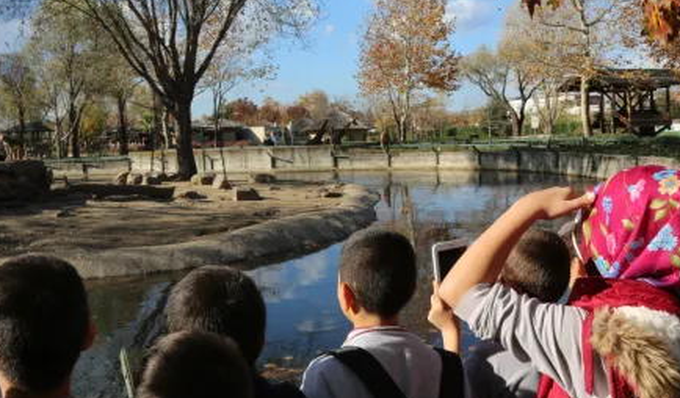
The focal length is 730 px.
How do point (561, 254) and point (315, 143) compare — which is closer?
point (561, 254)

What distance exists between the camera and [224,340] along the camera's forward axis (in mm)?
1667

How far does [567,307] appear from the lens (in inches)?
68.0

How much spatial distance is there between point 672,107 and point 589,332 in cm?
6022

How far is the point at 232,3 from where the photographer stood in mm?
19426

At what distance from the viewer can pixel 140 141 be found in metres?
65.8

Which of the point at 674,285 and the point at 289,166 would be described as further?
the point at 289,166

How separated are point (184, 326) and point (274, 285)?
598 centimetres

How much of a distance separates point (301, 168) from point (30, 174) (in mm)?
17378

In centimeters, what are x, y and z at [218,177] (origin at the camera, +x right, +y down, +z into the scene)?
(-314, -55, 1880)

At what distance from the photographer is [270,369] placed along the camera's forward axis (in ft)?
16.3

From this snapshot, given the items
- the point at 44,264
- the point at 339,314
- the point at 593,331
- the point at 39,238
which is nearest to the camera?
the point at 593,331

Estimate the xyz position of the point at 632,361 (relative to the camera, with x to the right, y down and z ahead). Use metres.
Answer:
(0.59, 0.33, 1.56)

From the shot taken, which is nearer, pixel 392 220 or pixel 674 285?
pixel 674 285

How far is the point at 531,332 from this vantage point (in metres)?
1.74

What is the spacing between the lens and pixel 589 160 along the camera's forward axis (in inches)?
870

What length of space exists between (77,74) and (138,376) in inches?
1874

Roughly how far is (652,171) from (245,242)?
26.9 ft

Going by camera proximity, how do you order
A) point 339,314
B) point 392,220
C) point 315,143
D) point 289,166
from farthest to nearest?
point 315,143 → point 289,166 → point 392,220 → point 339,314

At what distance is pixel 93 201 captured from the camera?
14642mm

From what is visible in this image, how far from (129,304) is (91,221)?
499 centimetres

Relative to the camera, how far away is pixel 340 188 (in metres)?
17.3

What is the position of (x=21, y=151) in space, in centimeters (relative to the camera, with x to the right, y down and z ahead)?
(-1358, -202, 3041)
